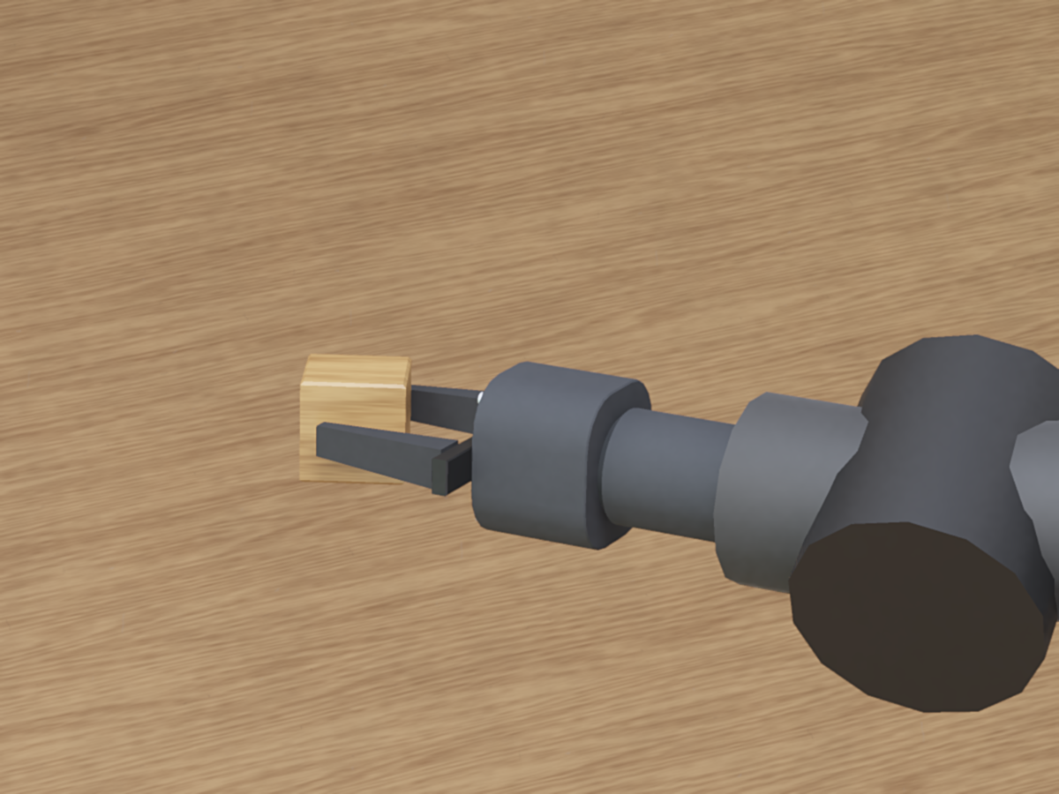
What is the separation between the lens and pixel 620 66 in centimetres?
308.1

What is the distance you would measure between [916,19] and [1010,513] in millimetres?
1976

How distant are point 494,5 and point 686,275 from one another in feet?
1.119

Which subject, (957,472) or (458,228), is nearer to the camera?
(957,472)

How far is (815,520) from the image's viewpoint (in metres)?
1.240

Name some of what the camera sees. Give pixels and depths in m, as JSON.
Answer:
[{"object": "cube", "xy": [351, 403], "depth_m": 1.333}]

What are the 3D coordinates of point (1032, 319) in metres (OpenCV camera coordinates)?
(0.378, -0.058, 2.908)

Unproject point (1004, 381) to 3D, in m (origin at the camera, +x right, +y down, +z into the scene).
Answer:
(0.154, -0.005, 1.250)

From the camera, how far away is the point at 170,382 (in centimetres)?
278.6

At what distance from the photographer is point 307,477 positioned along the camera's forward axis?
1341 millimetres

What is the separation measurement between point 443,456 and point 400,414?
0.045 metres

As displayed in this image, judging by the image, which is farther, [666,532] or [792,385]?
[792,385]

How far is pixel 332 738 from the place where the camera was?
100.81 inches

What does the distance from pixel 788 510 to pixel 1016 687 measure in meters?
0.092

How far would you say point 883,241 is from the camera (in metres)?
2.958

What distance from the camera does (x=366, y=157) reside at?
117.24 inches

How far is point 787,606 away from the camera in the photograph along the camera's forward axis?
2.679 m

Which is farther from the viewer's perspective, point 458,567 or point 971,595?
point 458,567
